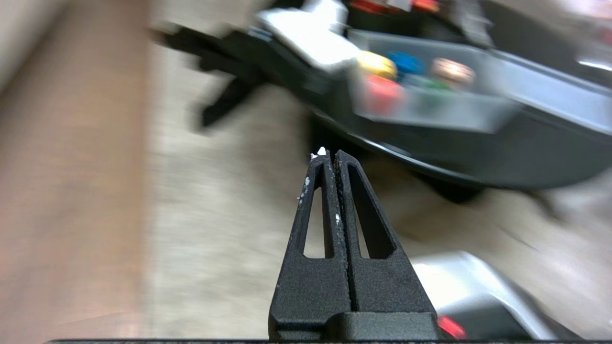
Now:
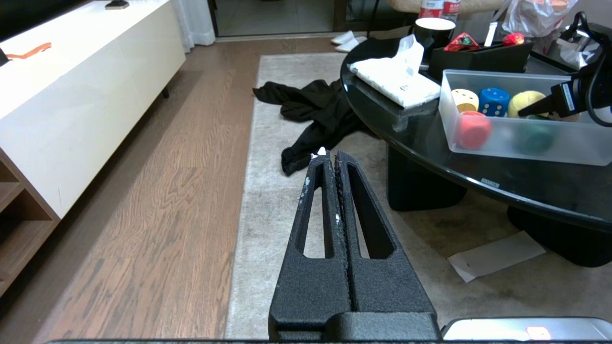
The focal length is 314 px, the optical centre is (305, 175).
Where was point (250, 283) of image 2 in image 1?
[168, 251]
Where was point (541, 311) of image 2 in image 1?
[430, 247]
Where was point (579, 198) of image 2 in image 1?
[465, 160]
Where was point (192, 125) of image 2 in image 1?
[75, 73]
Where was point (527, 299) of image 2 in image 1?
[420, 238]
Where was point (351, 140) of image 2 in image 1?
[262, 92]
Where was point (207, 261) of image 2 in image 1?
[115, 233]
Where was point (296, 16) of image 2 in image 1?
out of view
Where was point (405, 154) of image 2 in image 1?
[322, 120]
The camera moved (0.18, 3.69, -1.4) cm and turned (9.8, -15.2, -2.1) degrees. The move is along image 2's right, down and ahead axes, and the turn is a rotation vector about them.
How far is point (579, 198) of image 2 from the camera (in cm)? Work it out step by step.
In image 1: (465, 160)
Lens distortion: small
Corrected for the turn = (465, 160) rotated by (-9.8, 15.2, 2.1) degrees = (592, 226)
Parallax in y = 226 - 198 = 28 px
Pixels from centre = 226 - 175 = 51 px
Depth = (focal length × move down - pixels from centre × move ahead) / parallax = (314 × 3.69 - 51 × (-1.4)) / 28 = (1158.66 - (-71.4)) / 28 = 1230.06 / 28 = 43.9 cm
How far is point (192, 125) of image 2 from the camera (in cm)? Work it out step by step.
In image 1: (75, 73)
Lens distortion: small
Corrected for the turn = (75, 73) rotated by (-9.8, 15.2, 2.1) degrees = (192, 134)
Parallax in y = 134 - 125 = 9 px, too small to triangulate
Depth ≈ 138.0 cm
